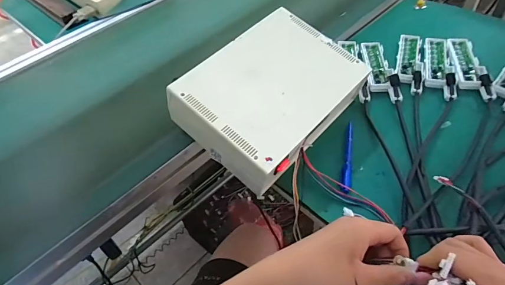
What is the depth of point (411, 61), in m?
0.607
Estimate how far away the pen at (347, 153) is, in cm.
51.0
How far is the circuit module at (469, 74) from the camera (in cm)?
58.8
